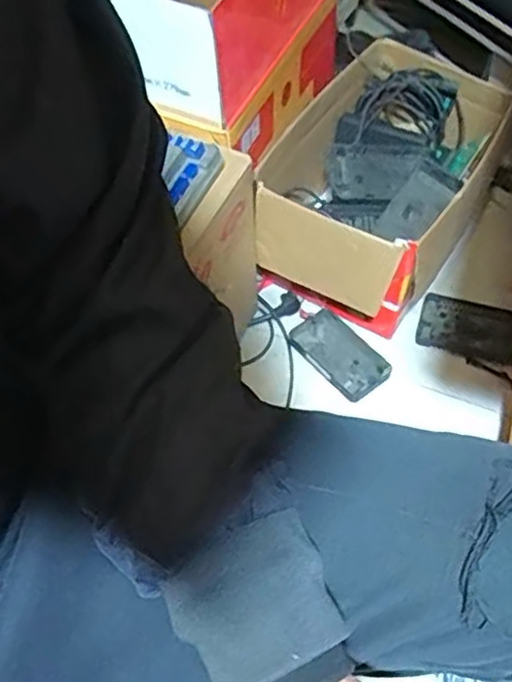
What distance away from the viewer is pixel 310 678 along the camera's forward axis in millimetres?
286

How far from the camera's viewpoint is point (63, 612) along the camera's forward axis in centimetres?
33.2

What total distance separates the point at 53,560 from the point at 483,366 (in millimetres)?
781

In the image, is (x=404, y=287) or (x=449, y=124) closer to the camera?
(x=404, y=287)

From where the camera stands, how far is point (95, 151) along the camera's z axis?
302 mm

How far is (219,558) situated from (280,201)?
0.66 metres

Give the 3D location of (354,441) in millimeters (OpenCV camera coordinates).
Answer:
(62, 64, 401)

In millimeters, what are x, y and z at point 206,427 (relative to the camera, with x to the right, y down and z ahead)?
(-23, 43, 317)

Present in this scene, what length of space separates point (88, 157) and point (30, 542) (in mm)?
190

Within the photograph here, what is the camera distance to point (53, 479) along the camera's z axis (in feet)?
1.12

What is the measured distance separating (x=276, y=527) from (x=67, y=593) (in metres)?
0.11

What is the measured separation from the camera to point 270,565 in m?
0.31

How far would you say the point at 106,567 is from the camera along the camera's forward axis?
1.138ft

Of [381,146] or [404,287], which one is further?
[381,146]

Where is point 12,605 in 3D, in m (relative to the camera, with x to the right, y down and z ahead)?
(-0.122, 0.134, 0.325)

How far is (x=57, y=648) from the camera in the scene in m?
0.33

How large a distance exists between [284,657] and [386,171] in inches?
34.02

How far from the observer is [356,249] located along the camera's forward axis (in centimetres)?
87.7

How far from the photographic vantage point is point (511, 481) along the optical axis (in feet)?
1.21

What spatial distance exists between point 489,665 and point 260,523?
0.18 meters
